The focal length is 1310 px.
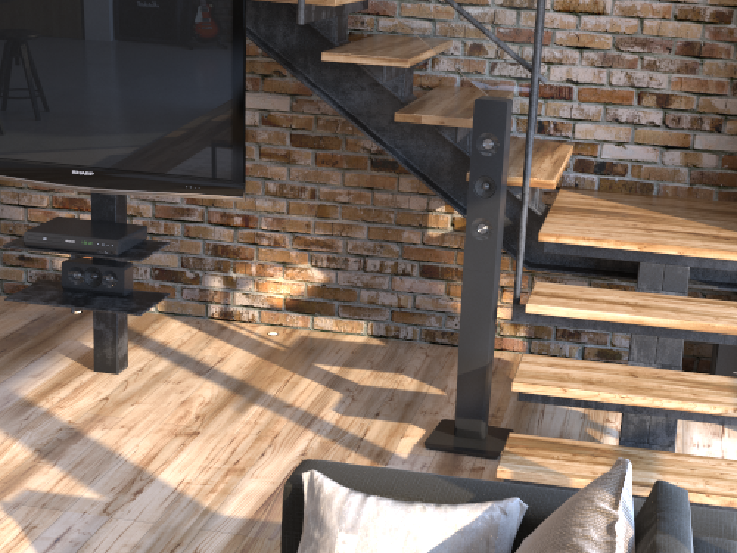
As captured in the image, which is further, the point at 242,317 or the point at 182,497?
the point at 242,317

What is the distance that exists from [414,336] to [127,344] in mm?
1239

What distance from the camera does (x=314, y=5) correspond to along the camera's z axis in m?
4.53

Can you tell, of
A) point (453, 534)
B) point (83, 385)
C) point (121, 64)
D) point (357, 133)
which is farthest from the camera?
point (357, 133)

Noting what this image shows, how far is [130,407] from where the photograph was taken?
4.77m

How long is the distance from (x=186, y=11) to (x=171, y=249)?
4.99 ft

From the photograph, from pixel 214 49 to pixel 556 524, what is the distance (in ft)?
8.56

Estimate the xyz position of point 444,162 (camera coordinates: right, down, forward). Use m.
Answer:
(0.29, -0.43, 4.95)

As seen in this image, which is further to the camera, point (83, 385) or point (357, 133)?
point (357, 133)

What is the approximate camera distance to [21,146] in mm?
4807

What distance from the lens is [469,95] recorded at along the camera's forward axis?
508 cm

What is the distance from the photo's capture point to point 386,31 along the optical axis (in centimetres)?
535

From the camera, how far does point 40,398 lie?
15.8 ft

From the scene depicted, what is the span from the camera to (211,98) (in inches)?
181

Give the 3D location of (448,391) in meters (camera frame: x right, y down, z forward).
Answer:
(0.31, 0.45, 5.07)

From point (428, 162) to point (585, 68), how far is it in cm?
79

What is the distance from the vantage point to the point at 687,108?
5152 mm

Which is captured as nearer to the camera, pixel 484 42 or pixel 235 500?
pixel 235 500

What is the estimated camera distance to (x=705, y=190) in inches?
205

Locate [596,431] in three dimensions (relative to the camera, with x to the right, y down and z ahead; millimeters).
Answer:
(832, 566, 4722)

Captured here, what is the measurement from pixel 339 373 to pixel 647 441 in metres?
1.49

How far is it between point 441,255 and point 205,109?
1.36 m

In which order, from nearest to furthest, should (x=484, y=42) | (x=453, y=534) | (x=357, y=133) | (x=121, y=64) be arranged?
(x=453, y=534)
(x=484, y=42)
(x=121, y=64)
(x=357, y=133)
